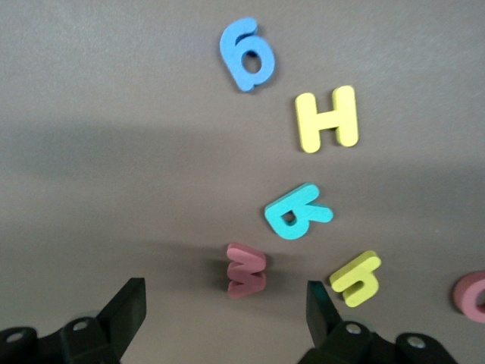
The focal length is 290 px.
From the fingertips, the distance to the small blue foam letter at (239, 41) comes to 138 mm.
